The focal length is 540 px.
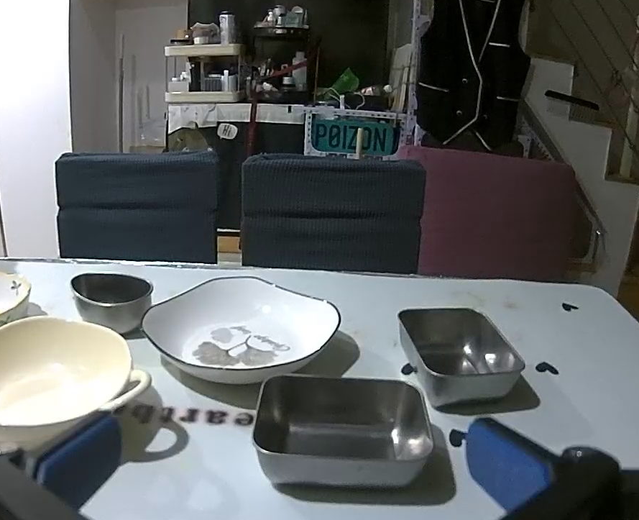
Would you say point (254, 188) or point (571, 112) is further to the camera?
point (571, 112)

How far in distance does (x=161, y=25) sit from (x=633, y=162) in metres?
2.361

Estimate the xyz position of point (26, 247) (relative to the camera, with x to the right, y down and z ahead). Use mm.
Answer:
(-1407, -79, 2302)

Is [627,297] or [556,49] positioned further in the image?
[627,297]

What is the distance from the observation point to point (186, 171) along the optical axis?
1.076 meters

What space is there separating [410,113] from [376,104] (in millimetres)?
163

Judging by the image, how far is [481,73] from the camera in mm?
1959

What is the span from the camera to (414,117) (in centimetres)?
207.3

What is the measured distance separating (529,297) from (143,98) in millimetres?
2303

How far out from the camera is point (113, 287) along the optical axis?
624 mm

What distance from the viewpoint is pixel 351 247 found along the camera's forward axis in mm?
1138

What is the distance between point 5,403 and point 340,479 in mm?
320

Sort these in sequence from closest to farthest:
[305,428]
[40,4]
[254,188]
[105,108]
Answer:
1. [305,428]
2. [254,188]
3. [40,4]
4. [105,108]

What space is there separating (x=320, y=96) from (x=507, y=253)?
102.1cm

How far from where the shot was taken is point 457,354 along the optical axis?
576 mm

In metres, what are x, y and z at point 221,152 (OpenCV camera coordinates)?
(-0.418, -0.465, 2.235)

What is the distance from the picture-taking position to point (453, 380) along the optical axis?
18.04 inches

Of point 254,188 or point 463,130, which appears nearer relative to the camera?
point 254,188

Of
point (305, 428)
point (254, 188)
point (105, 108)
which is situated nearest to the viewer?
point (305, 428)

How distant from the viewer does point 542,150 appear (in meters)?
2.104

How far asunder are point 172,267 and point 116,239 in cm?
43.8

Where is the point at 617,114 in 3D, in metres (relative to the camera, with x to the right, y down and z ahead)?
(1.330, -0.668, 2.069)

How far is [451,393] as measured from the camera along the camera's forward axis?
465 mm
